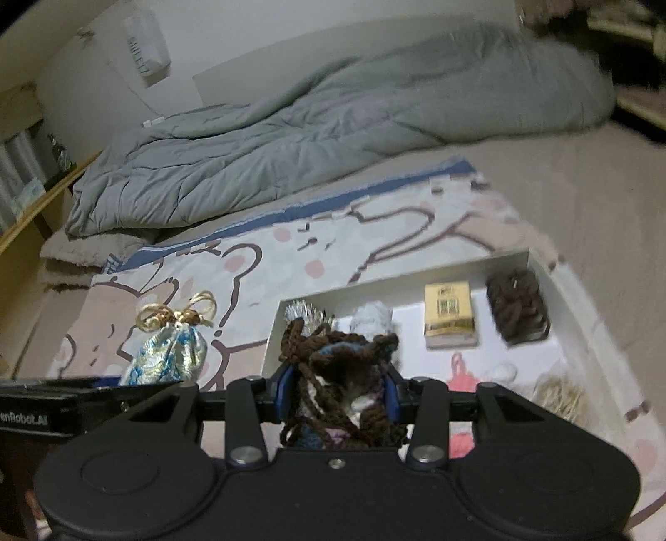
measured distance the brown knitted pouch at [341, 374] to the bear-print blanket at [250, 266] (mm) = 447
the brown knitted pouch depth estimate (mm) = 119
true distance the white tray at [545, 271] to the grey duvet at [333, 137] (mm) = 610
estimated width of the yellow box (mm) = 55
